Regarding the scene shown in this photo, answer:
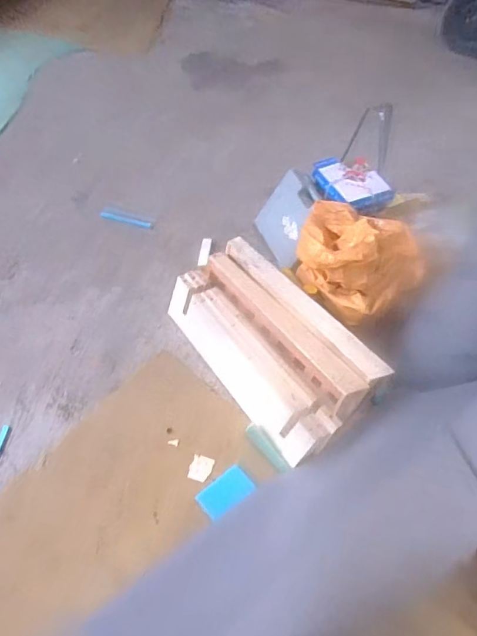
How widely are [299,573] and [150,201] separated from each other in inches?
63.96

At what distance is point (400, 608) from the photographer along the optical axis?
1221mm

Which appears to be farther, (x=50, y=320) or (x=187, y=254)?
(x=187, y=254)

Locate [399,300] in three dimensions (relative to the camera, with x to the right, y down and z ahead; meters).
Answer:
(0.571, -0.063, 1.580)

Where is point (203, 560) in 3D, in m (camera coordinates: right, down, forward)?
(-0.098, 0.676, 1.244)

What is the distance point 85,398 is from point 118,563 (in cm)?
54.4

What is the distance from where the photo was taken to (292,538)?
4.329 ft

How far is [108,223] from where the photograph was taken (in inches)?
78.37

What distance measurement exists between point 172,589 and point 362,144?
1964 mm

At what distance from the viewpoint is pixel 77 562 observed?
1.295 meters

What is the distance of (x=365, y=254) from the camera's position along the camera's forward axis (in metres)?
1.448

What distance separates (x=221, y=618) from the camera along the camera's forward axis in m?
1.167

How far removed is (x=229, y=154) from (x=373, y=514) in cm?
176.7

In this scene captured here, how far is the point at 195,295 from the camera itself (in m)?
1.628

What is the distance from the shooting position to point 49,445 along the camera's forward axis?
146.1 centimetres

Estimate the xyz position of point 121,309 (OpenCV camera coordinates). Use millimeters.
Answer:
(-453, -33, 1723)

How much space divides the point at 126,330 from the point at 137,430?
39.3 centimetres

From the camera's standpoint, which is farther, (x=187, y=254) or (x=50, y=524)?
(x=187, y=254)

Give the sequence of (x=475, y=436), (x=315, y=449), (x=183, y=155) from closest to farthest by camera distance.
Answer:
(x=475, y=436), (x=315, y=449), (x=183, y=155)

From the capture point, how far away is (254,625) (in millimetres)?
1164

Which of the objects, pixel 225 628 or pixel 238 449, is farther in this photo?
pixel 238 449

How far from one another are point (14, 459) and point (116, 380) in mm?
405

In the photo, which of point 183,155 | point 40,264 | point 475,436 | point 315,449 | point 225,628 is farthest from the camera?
point 183,155
